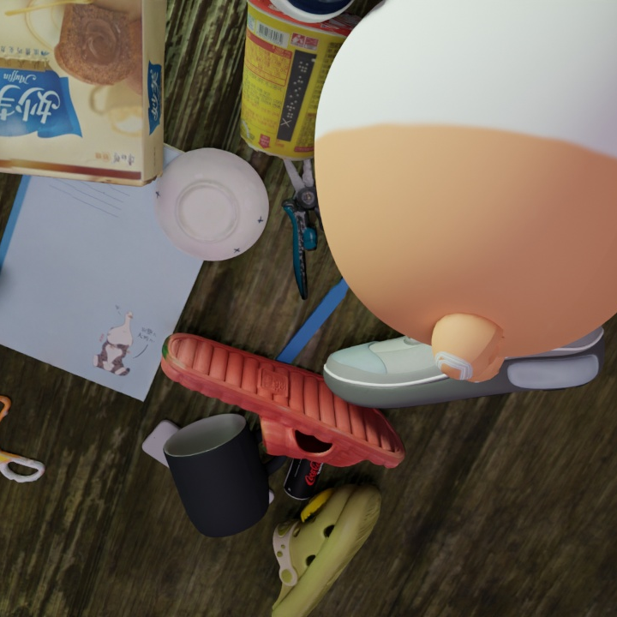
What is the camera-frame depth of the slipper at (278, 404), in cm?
74.2
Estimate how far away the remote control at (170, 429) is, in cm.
82.7
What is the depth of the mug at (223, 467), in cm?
78.2
